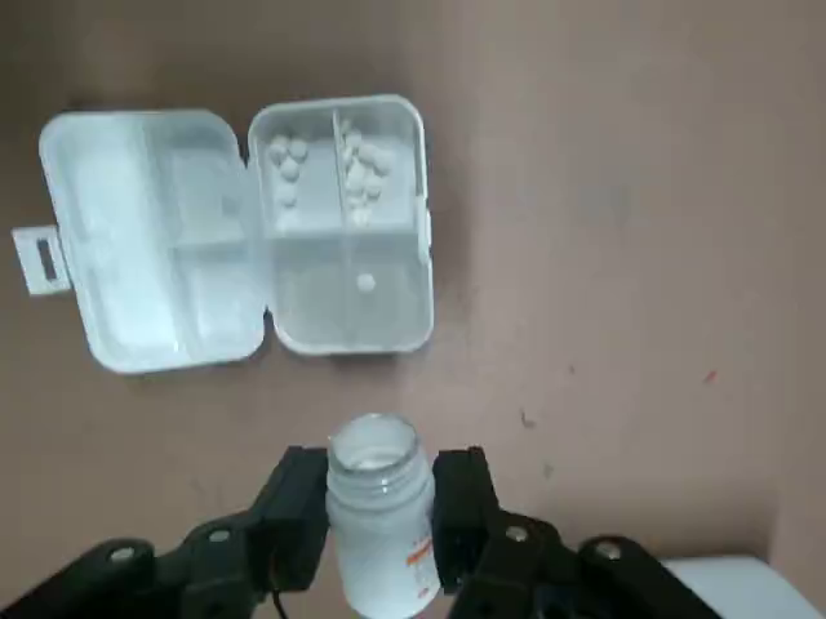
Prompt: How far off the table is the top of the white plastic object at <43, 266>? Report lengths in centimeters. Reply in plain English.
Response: Its top is 4 cm up.

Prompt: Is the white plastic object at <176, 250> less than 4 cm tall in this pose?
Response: yes

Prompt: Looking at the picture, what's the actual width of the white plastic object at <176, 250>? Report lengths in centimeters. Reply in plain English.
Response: It's about 10 cm across.

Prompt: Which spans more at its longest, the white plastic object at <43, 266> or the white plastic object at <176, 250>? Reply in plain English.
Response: The white plastic object at <176, 250> is the bigger object.

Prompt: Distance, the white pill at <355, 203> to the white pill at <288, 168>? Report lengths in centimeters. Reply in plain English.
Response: approx 3 cm

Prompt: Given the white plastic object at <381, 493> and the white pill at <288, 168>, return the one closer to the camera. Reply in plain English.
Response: Going with the white plastic object.

